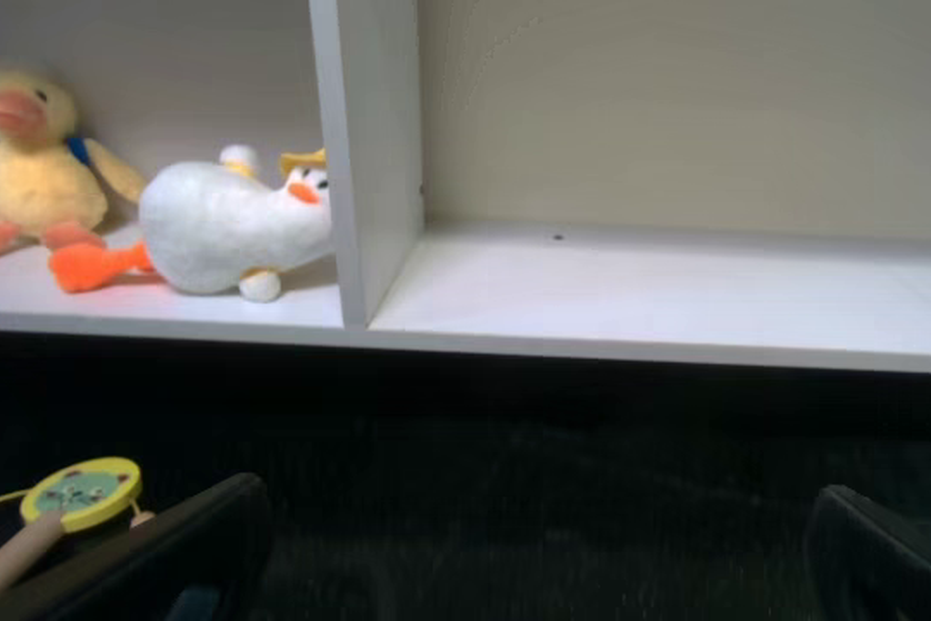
Camera's view: is rightward or leftward the way to push the white plush duck near (233, 225) so it ends up touching the yellow plush duck near (33, 164)? leftward
If the camera were centred on the yellow plush duck near (33, 164) and should pan to centre the white plush duck near (233, 225), which pan direction would be an error, left or right? left
